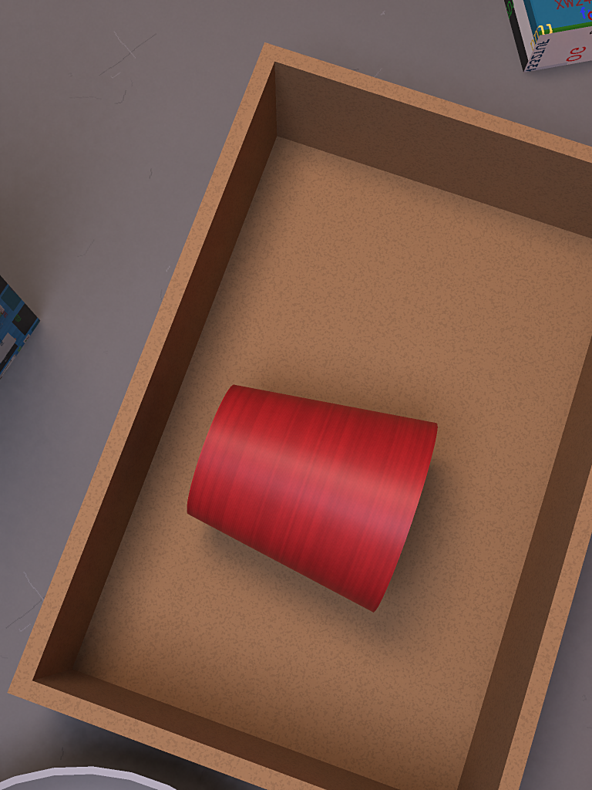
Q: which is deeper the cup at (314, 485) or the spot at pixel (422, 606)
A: spot at pixel (422, 606)
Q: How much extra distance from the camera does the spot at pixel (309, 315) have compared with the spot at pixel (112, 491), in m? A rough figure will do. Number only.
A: 0.08
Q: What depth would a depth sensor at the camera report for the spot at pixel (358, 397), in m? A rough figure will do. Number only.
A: 0.48
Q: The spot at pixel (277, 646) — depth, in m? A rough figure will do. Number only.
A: 0.46
